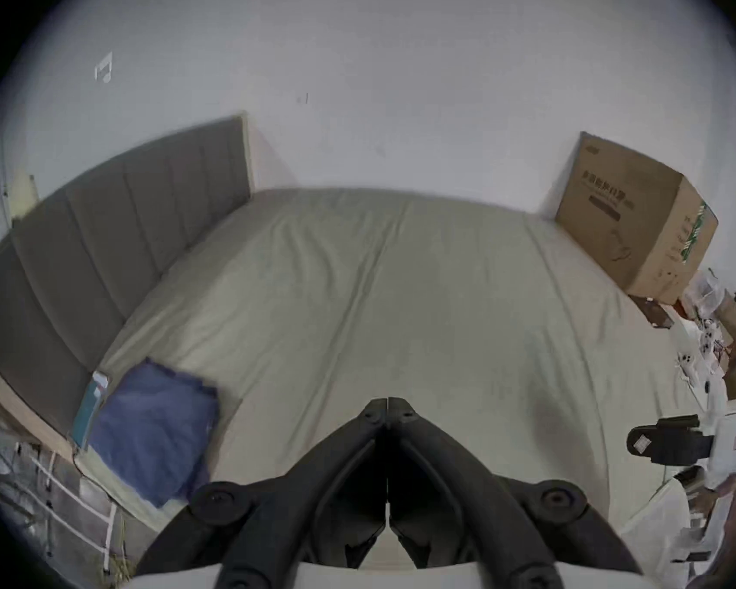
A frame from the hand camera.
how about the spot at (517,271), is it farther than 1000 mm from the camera No
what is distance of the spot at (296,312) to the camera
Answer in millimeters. Roughly 445 mm
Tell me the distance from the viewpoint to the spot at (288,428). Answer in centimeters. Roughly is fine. Roughly 28 cm
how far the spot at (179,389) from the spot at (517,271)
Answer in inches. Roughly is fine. Roughly 31 in
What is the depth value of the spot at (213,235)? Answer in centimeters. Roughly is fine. Roughly 68 cm
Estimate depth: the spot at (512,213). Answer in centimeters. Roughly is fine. Roughly 95 cm
